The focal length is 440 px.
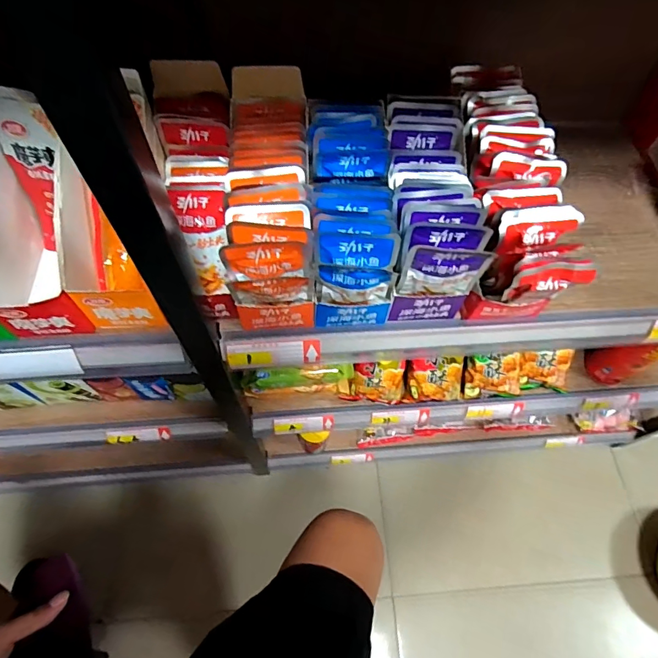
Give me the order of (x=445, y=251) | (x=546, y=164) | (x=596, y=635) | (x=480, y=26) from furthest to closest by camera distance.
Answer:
(x=596, y=635)
(x=480, y=26)
(x=546, y=164)
(x=445, y=251)

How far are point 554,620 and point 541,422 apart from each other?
42.9cm

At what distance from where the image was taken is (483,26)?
21.01 inches

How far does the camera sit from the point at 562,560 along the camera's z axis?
3.324ft

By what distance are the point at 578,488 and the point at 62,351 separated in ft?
3.666

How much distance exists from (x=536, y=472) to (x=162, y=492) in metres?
0.894

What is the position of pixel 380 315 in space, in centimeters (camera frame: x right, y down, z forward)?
(5.1, -1.3, 42.7)

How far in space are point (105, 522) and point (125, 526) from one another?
0.042 metres

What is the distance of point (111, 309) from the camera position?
40.2 cm

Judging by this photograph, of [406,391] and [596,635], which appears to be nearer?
[406,391]

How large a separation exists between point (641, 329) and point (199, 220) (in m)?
0.480

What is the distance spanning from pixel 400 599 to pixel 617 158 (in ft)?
3.084

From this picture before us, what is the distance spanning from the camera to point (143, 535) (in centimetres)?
98.6

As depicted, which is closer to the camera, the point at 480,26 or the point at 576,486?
the point at 480,26

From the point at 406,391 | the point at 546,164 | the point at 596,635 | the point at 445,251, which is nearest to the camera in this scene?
the point at 445,251

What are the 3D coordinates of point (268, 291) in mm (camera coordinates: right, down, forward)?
(-49, -30, 352)

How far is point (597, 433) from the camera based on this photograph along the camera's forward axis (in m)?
1.012

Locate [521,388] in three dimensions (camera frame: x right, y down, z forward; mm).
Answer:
(308, 95, 701)

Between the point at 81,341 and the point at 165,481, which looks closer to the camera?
the point at 81,341

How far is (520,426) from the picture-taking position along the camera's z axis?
1.014 metres

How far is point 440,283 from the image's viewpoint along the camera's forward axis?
38.6 centimetres

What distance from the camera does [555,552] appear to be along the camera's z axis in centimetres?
102.3

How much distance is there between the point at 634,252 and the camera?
20.25 inches
